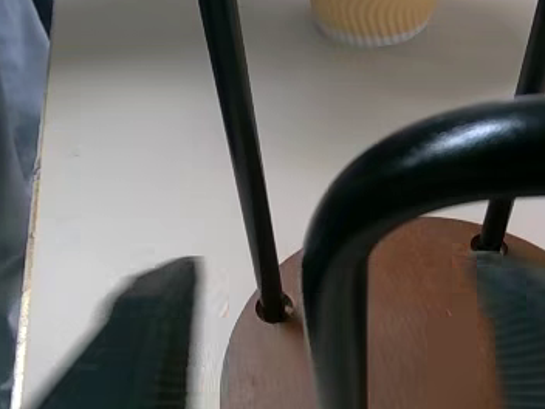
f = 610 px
Input: 300 millimetres — is the spot at (51, 285) closer than that to the camera? Yes or no?
Output: Yes
Input: The spot at (31, 305) is how far from the camera in mm?
Output: About 189 millimetres.
Input: Pick the nearer of the spot at (318, 222) and the spot at (90, 267).
Output: Looks like the spot at (318, 222).
Input: how much further back is the spot at (415, 336) compared to the spot at (116, 364)
I need it in mm.
Output: Something like 93 millimetres.
Input: Quick sanity check: the spot at (143, 358) more than 200 millimetres out from the camera? Yes or no?
Output: No
Input: The spot at (415, 336) from the spot at (90, 267), distance in mm?
Output: Around 103 millimetres, point to point.
